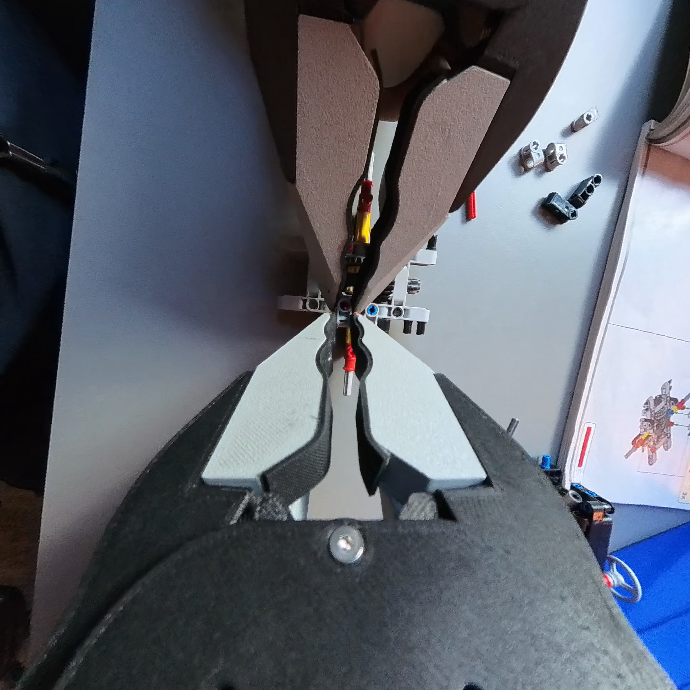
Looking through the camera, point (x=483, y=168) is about 0.103 m away.
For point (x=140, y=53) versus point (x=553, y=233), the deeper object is point (x=553, y=233).
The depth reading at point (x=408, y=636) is 0.040 m.
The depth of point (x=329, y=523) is 0.053 m.
